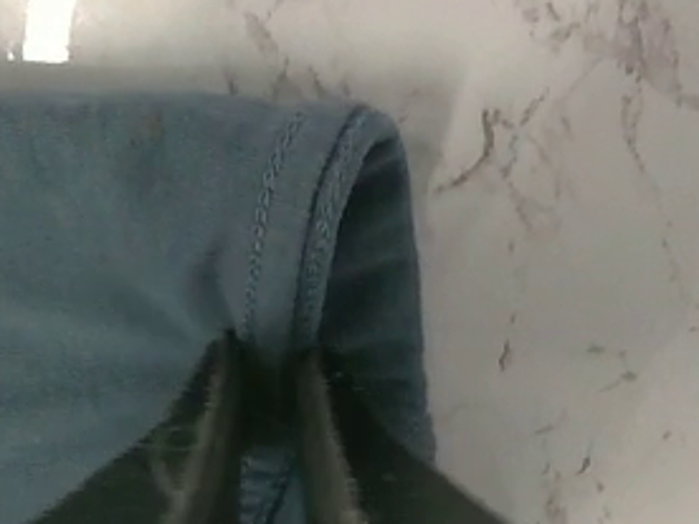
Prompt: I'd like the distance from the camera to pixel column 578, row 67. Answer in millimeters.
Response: 133

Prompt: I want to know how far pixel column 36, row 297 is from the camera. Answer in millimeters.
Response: 149

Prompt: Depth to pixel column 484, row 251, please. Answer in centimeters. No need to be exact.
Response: 14

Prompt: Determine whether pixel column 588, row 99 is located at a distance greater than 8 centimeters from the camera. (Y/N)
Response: Y

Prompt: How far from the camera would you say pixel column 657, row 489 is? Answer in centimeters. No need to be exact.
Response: 15

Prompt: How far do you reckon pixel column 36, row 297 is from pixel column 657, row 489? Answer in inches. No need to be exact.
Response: 4

